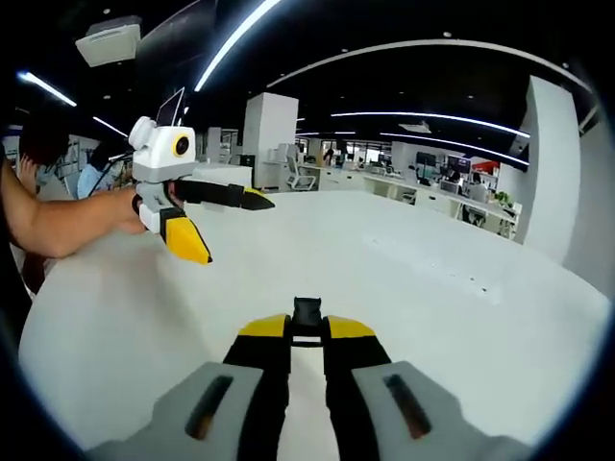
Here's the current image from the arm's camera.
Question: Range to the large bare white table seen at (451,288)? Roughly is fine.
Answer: 0.22 meters

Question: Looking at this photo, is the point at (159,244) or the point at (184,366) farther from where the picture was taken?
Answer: the point at (159,244)

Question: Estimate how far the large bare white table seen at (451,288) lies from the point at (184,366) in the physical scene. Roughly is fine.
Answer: 0.32 meters

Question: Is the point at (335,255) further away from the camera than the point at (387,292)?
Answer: yes

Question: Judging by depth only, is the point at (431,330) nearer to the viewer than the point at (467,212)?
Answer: yes

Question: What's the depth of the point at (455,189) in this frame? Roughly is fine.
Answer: 2.81 meters

